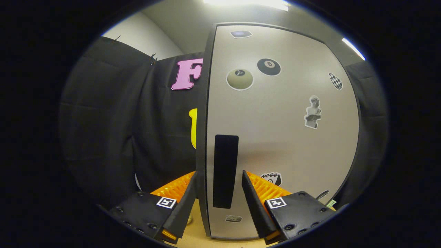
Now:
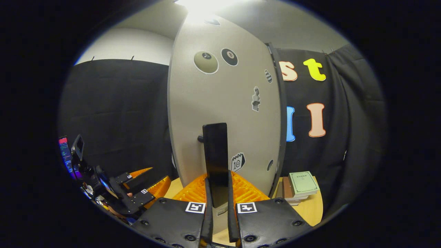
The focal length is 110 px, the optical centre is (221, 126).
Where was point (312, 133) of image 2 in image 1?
hidden
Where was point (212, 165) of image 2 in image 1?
moved
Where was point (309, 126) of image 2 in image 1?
hidden
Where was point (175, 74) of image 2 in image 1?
moved
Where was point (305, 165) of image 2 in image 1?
hidden
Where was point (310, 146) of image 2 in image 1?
hidden
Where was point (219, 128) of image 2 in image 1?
moved
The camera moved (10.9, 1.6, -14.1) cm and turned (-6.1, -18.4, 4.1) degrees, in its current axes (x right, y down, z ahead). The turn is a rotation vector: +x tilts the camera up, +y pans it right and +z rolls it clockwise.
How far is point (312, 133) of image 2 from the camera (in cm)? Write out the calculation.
In image 1: hidden, so can't triangulate
Estimated depth ≈ 58.7 cm
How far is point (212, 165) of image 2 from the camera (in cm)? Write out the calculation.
In image 1: it moved, so can't triangulate
Estimated depth ≈ 12.1 cm
